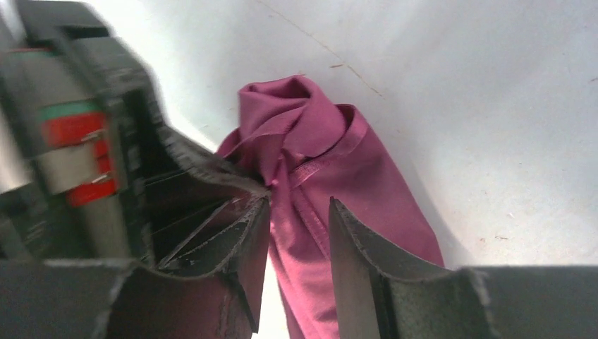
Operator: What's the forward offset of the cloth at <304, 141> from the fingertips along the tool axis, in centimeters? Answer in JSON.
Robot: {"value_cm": 2.5}
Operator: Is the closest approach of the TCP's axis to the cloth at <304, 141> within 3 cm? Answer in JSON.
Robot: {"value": true}
